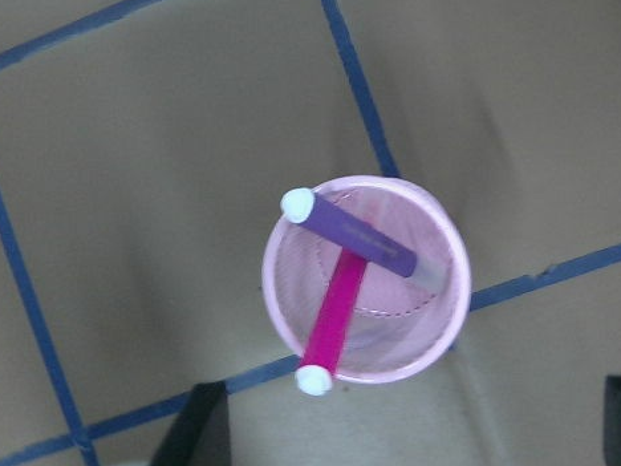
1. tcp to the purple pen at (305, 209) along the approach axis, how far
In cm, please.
9
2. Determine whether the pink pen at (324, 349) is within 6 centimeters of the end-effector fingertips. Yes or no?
no
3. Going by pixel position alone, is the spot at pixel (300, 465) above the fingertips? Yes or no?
no
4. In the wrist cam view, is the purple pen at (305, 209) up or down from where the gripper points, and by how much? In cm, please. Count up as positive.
3
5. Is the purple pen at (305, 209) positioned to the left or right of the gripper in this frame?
left
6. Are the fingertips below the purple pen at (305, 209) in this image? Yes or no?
yes
